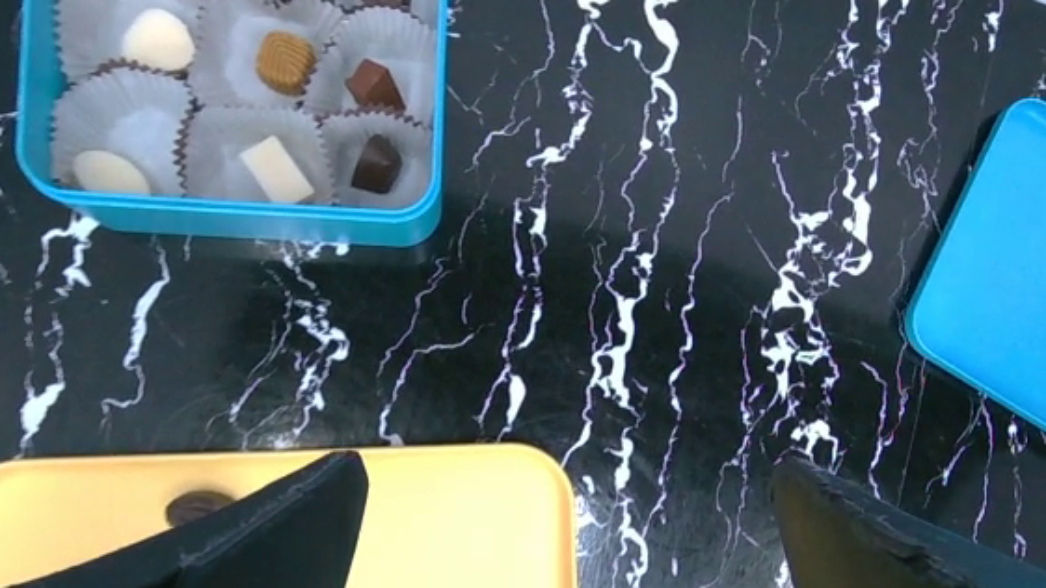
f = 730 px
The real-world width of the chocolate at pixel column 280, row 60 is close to 1.1 in.
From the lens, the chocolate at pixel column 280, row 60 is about 14.5 in away.
